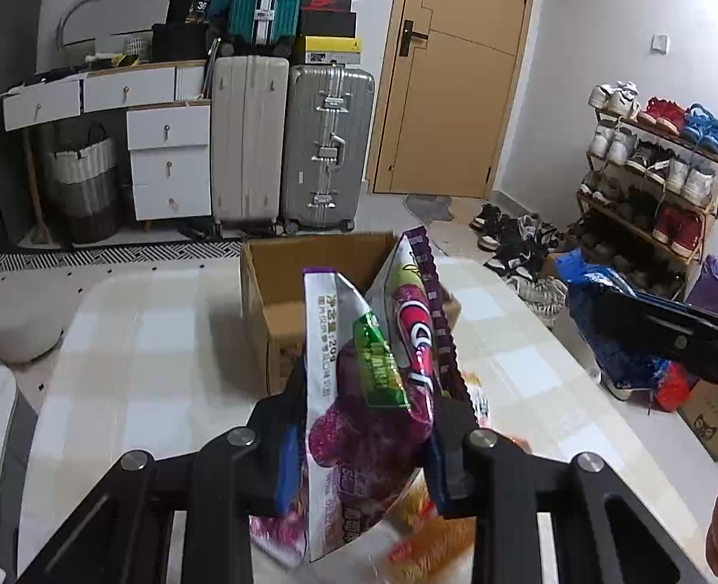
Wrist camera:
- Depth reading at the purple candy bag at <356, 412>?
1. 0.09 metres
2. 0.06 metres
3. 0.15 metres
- 1. 0.09 metres
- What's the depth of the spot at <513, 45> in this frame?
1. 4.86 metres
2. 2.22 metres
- 2. 2.22 metres
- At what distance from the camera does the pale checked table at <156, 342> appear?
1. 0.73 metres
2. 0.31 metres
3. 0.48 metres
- 3. 0.48 metres
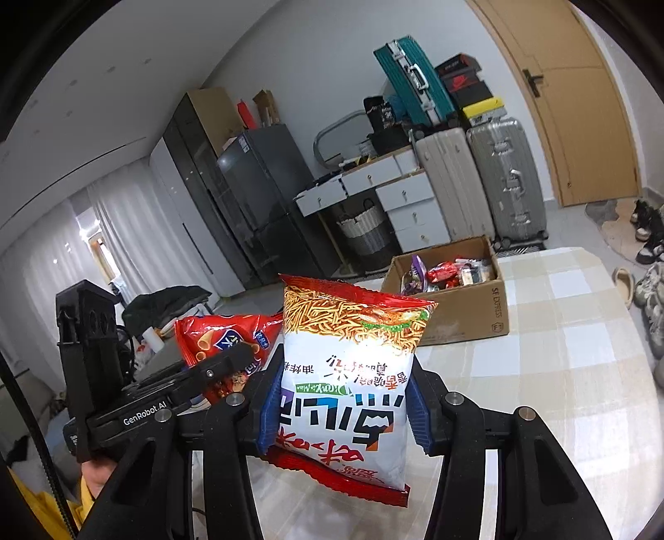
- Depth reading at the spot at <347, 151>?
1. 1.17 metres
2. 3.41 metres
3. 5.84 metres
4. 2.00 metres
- 4. 2.00 metres
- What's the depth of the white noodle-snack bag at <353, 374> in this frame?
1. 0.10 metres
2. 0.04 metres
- 1. 0.10 metres
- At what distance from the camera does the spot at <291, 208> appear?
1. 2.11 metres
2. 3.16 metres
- 1. 2.11 metres
